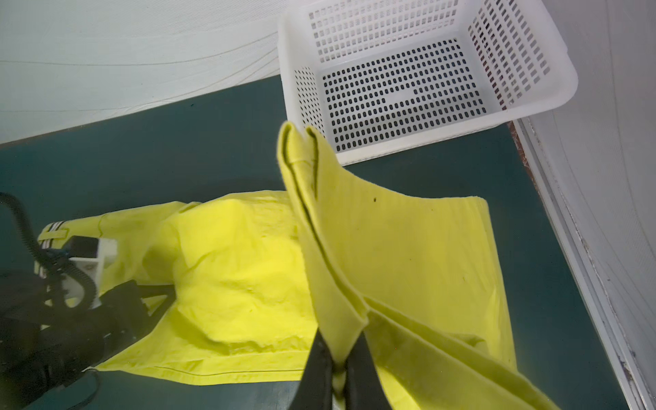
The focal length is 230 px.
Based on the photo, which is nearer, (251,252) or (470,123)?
(470,123)

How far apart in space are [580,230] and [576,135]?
0.131m

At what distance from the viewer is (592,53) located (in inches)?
11.87

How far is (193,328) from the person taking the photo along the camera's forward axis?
0.333 m

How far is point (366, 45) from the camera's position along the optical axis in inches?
16.75

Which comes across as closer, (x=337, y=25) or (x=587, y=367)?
(x=587, y=367)

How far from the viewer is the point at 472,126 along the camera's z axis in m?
0.281

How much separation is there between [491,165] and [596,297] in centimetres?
21.1

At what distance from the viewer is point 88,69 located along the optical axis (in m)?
0.444

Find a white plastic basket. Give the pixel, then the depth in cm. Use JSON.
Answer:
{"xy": [426, 81], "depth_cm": 41.4}

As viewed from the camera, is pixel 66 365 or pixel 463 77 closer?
pixel 66 365

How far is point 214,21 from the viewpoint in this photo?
0.388m

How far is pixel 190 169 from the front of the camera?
44.6 cm

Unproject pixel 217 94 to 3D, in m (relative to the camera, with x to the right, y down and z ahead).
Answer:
(-0.239, -0.213, 0.483)

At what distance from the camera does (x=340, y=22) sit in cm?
38.5

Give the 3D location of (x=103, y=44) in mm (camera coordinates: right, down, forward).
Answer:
(-400, -260, 403)

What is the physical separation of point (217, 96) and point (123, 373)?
485 millimetres

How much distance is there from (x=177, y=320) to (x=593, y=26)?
680 mm
